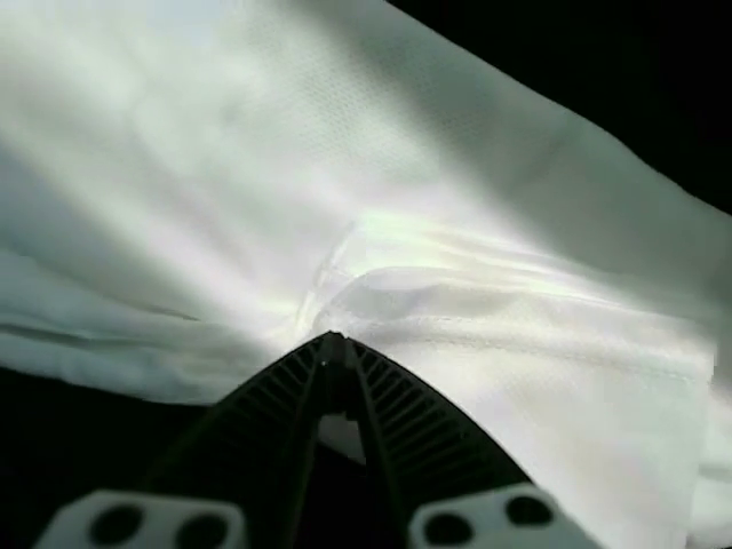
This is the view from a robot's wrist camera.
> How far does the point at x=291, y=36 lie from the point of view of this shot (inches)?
About 5.8 in.
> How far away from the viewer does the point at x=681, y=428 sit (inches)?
About 7.0 in.
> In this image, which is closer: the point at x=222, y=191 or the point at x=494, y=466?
The point at x=494, y=466.
